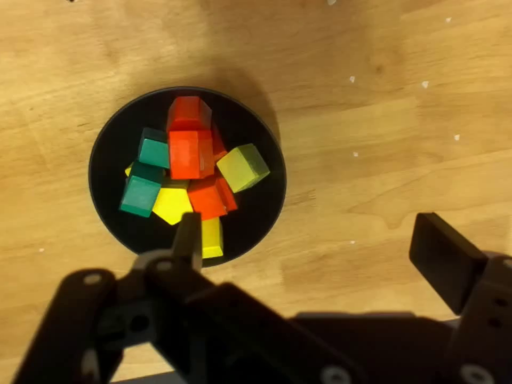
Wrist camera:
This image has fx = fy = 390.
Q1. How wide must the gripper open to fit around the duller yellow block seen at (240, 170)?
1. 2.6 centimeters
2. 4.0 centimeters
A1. 2

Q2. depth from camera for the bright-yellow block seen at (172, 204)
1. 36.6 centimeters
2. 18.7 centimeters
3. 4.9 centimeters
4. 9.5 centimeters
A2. 1

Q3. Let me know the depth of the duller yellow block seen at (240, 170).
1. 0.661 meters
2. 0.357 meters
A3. 2

